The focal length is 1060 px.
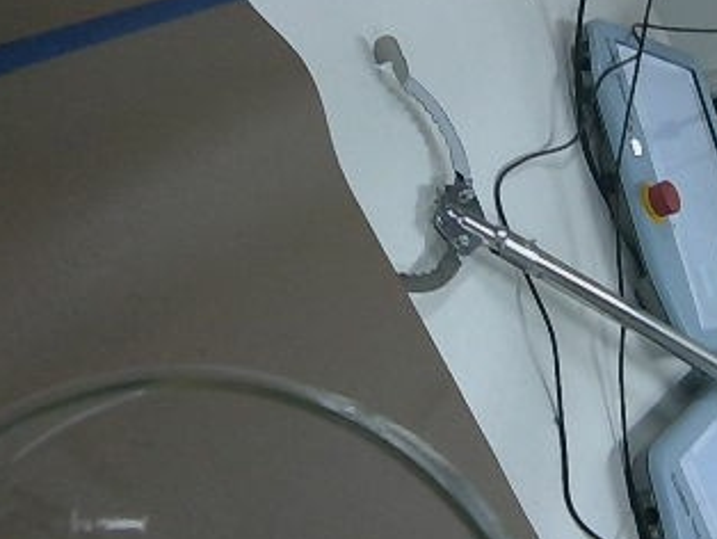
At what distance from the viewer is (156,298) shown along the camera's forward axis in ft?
1.195

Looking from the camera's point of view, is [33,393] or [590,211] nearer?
[33,393]

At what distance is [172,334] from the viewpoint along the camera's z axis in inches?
14.34

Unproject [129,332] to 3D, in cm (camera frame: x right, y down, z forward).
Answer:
(-7.2, 1.9, 35.3)

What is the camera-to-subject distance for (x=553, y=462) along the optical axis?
0.688 metres

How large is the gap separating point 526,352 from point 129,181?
0.391 meters

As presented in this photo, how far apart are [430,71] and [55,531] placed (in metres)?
0.536

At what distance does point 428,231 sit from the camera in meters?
0.661

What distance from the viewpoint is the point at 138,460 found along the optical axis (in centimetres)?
24.4

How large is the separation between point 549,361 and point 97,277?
43.0 centimetres

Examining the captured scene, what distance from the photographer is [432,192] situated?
679 mm

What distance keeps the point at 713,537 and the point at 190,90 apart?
536 millimetres

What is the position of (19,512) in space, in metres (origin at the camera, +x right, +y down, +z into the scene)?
(-0.069, 0.050, 0.235)

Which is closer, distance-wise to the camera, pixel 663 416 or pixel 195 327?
pixel 195 327

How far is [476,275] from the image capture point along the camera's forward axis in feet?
2.261

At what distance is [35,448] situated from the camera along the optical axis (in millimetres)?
240

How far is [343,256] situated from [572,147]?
0.441m

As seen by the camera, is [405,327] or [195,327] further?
[405,327]

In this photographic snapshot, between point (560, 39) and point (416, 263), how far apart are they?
0.323m

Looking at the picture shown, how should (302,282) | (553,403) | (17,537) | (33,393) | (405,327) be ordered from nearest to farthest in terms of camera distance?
(17,537)
(33,393)
(302,282)
(405,327)
(553,403)

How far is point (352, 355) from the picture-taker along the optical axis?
42.5 centimetres

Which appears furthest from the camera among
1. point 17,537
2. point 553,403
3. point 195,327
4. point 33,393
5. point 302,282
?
point 553,403

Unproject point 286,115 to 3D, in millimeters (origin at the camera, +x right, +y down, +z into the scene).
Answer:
(-30, -64, 442)
